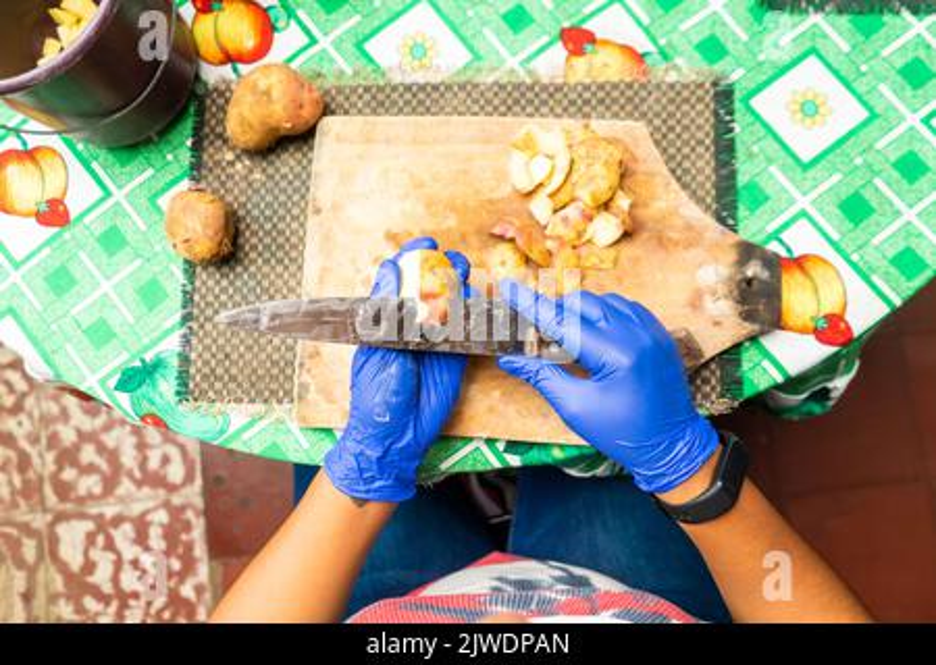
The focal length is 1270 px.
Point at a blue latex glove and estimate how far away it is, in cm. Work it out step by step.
Position in the image: (394, 406)
Edges: (369, 499), (437, 246)
Size in the image = √((437 − 369)² + (499 − 246)²) = 262 px
Actual size ≈ 18.9 cm
Depth = focal length × actual size ÷ size in the image = 1270 × 18.9 ÷ 262 = 91.6 cm
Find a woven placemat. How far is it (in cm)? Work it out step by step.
Position in the image: (288, 177)
Edges: (196, 273), (729, 119)
Size in the image = √((729 − 196)² + (273 − 119)²) = 555 px
Actual size ≈ 41.8 cm
Depth = focal length × actual size ÷ size in the image = 1270 × 41.8 ÷ 555 = 95.7 cm
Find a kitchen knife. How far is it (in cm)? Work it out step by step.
Position in the image: (406, 327)
Edges: (219, 314), (697, 348)
Size in the image = √((697 − 219)² + (348 − 314)²) = 479 px
Actual size ≈ 33.7 cm
Depth = focal length × actual size ÷ size in the image = 1270 × 33.7 ÷ 479 = 89.4 cm
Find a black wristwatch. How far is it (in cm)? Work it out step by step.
Position in the image: (718, 487)
Edges: (687, 522), (745, 449)
Size in the image = √((745 − 687)² + (522 − 449)²) = 93 px
Actual size ≈ 6.8 cm
Depth = focal length × actual size ÷ size in the image = 1270 × 6.8 ÷ 93 = 92.9 cm
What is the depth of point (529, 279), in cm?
92.5
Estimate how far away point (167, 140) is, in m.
0.97
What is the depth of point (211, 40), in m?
0.97
